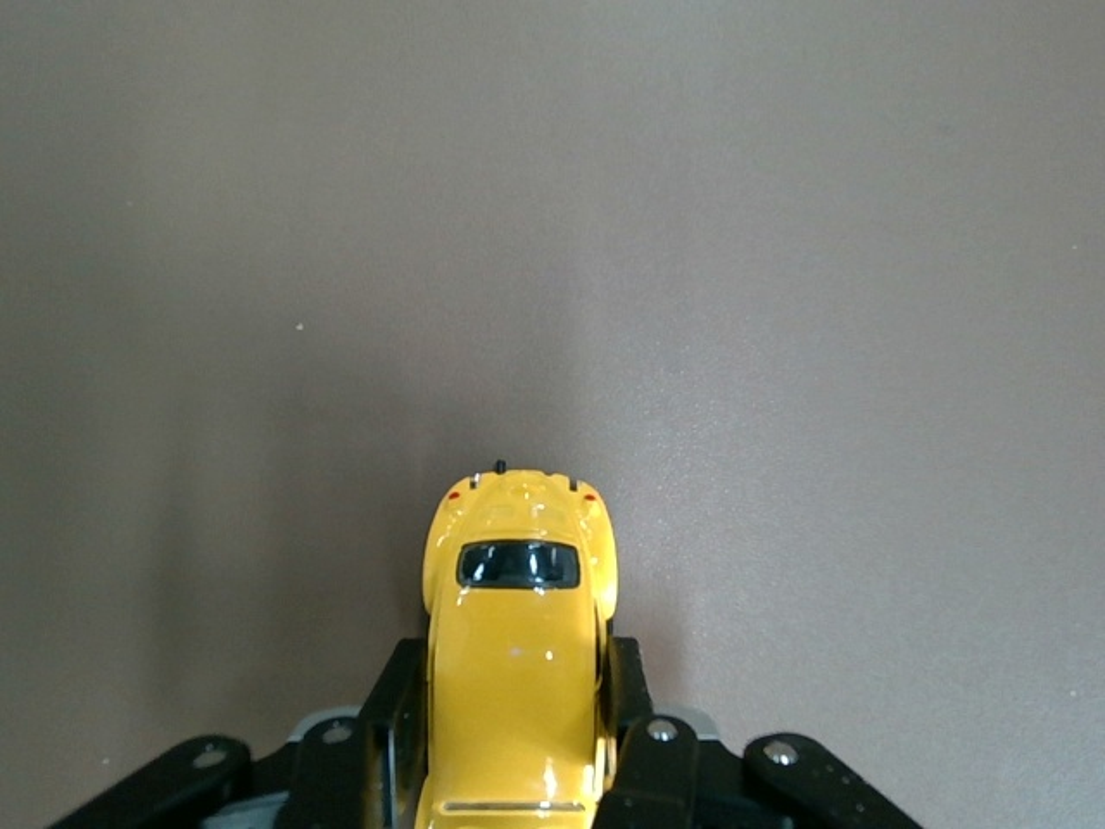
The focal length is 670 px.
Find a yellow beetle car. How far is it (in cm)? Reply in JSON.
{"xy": [520, 565], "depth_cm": 13.4}
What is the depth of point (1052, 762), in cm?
16.9
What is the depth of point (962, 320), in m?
0.179
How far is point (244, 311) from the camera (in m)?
0.174
